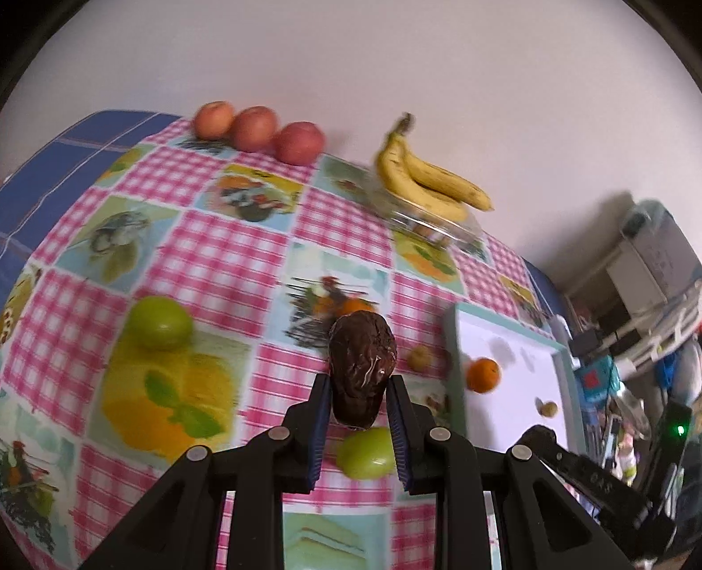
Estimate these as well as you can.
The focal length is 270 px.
From the lens, point (183, 173) is about 29 centimetres away.
Of point (228, 99) and point (404, 281), the camera is closer to point (404, 281).
Point (368, 194) appears at a camera distance of 37 centimetres.
Between point (344, 275) and point (228, 99), the distance is 41 centimetres.
The camera is separated from point (311, 274) by 28 centimetres.
The depth at point (344, 275) is 29 centimetres.
